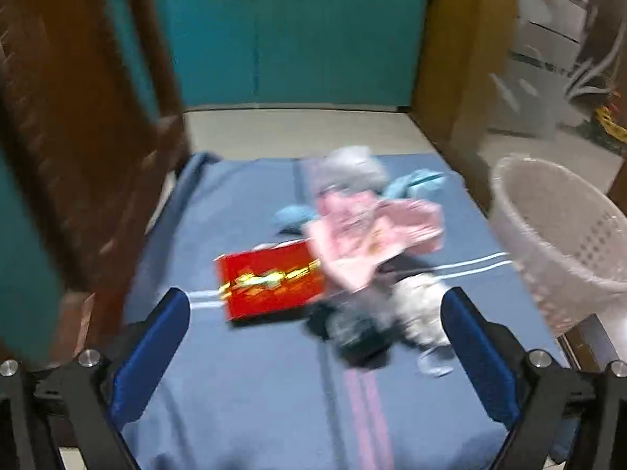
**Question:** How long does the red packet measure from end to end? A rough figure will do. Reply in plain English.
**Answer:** The estimate for the length of the red packet is 9 cm.

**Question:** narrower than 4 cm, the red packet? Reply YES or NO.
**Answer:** NO

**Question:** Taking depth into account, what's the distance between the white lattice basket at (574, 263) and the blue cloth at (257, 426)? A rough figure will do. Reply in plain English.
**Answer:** The actual distance between the white lattice basket at (574, 263) and the blue cloth at (257, 426) is close to 34 cm.

